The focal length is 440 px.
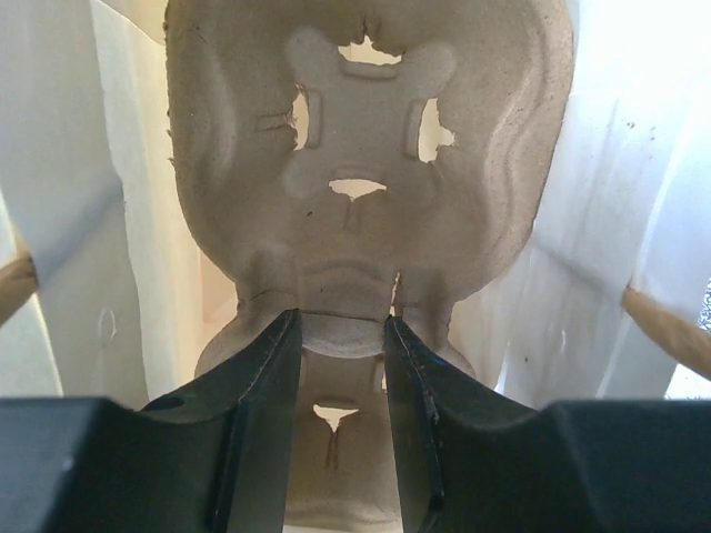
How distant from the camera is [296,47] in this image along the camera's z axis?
0.403 ft

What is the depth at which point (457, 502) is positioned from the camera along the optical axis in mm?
61

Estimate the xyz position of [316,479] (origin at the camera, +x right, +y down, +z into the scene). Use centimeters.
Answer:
(-1.1, 7.3, 15.2)

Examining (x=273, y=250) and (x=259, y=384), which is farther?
(x=273, y=250)

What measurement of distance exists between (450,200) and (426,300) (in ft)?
0.10

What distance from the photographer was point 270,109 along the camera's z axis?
0.416ft

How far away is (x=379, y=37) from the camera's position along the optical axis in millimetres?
121

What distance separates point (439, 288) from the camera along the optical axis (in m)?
0.14

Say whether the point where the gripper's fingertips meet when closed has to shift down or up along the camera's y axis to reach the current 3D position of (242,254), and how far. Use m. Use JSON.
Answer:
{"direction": "up", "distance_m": 0.023}

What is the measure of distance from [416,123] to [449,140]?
0.01 m

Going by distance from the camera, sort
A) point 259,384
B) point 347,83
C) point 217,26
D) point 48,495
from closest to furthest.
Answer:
point 48,495
point 259,384
point 217,26
point 347,83

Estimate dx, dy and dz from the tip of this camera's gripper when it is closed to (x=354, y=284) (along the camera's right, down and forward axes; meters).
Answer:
(0.004, -0.014, -0.014)

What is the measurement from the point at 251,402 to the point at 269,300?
0.232ft

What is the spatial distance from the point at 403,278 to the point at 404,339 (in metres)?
0.03

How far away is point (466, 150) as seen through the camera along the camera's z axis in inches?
4.88

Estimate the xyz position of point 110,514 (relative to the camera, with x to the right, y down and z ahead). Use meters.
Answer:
(-0.020, 0.021, 0.037)

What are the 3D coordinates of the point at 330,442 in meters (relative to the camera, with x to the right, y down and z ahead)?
(-0.006, 0.062, 0.158)

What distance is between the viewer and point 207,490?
5.7 cm

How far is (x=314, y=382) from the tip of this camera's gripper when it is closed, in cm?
2.6

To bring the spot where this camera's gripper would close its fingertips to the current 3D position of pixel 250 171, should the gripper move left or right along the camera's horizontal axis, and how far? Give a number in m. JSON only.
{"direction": "left", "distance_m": 0.027}

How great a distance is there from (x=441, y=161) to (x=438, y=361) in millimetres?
65

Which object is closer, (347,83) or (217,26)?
(217,26)

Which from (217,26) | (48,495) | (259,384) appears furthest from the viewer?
(217,26)

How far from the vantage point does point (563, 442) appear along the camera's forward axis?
0.111ft

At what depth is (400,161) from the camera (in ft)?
0.45
